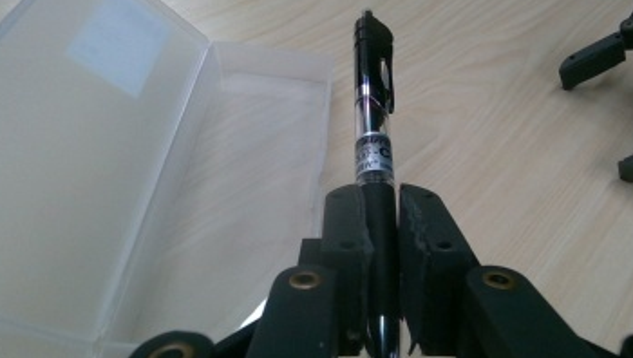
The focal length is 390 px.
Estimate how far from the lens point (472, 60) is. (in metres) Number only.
0.277

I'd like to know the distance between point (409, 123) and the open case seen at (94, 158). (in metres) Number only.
0.164

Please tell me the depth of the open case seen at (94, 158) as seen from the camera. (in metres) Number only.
0.167

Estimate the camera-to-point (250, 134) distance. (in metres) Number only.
0.222

